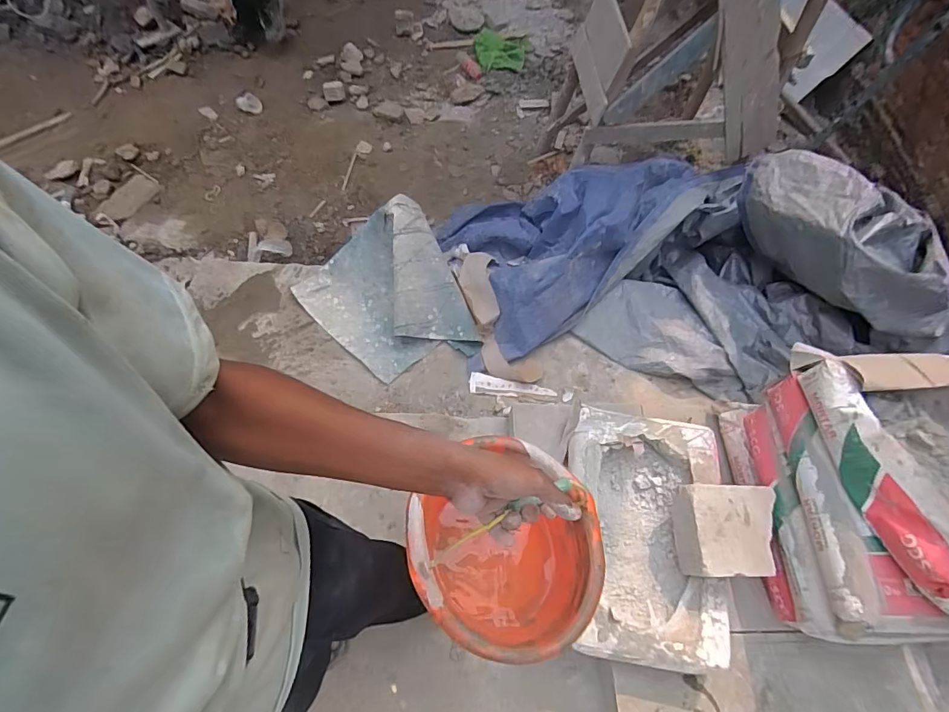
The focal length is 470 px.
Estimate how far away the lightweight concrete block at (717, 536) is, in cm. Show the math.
Endpoints: (672, 530), (772, 530)
Physical size ≈ 23.8 cm
Apparent size = 772 - 672 = 100 px
Distance from the camera = focal length * physical size / apparent size = 470 * 23.8 / 100 = 111.9 cm
